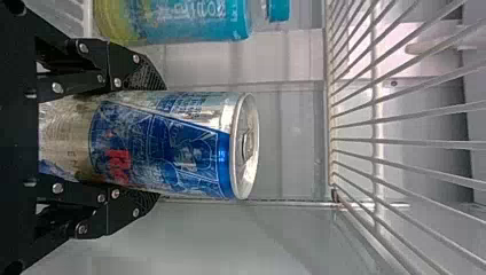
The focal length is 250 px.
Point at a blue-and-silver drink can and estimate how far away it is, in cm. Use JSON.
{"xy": [172, 147], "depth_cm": 11.4}
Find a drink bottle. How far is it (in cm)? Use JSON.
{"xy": [189, 20], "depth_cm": 25.1}
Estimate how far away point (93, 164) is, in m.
0.125
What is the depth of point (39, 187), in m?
0.089
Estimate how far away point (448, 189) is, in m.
0.379
